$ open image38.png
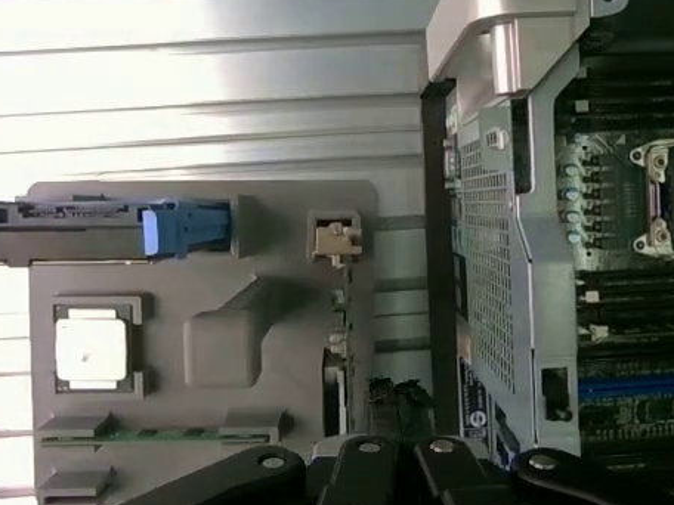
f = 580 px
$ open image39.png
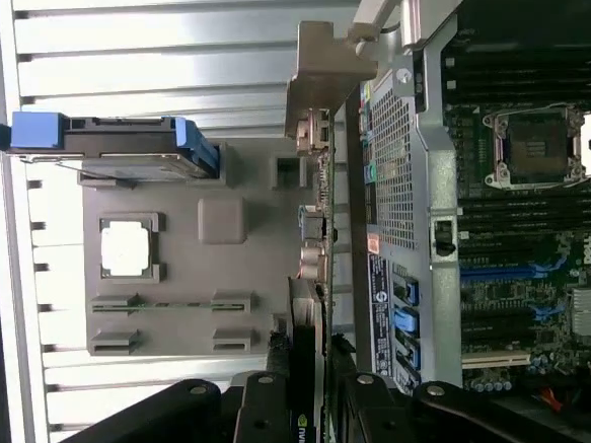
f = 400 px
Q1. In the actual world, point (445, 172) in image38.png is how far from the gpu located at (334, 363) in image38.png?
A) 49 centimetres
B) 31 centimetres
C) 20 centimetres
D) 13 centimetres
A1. D) 13 centimetres

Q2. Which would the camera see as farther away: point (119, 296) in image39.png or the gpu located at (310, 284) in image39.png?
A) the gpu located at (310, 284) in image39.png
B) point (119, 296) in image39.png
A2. B) point (119, 296) in image39.png

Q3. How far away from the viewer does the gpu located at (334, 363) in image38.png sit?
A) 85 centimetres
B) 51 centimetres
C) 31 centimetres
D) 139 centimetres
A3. C) 31 centimetres

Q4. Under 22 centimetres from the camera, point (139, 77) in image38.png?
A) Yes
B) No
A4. B) No

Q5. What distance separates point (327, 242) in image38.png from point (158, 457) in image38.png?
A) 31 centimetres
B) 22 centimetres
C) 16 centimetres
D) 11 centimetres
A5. B) 22 centimetres

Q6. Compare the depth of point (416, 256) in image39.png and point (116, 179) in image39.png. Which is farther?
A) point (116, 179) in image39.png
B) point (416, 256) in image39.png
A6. A) point (116, 179) in image39.png

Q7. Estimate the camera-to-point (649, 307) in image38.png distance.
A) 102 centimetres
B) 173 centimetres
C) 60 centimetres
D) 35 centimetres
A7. D) 35 centimetres

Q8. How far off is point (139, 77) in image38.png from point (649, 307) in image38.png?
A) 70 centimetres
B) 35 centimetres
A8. B) 35 centimetres

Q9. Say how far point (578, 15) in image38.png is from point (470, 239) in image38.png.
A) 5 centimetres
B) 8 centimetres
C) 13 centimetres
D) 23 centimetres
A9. C) 13 centimetres

